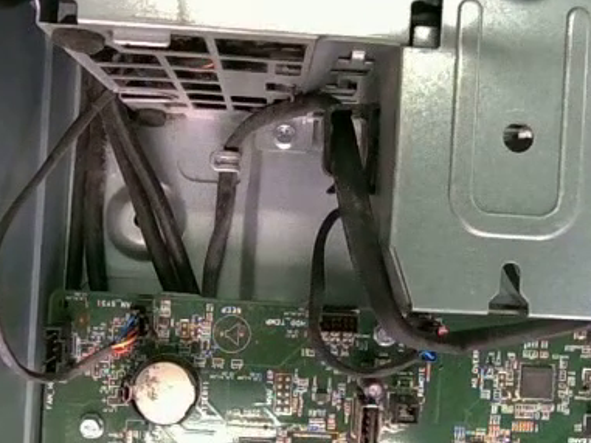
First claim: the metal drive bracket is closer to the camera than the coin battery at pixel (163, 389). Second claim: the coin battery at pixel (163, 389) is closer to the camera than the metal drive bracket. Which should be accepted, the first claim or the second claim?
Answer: the first claim
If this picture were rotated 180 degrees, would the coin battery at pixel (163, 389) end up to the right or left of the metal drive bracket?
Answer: right
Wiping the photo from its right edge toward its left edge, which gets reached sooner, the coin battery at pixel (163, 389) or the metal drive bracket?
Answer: the metal drive bracket
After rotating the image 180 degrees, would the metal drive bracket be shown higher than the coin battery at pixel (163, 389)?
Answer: no
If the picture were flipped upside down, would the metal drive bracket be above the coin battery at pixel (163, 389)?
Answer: no
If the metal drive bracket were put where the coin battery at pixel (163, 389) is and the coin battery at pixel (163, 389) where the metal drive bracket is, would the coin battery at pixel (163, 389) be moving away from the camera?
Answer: no
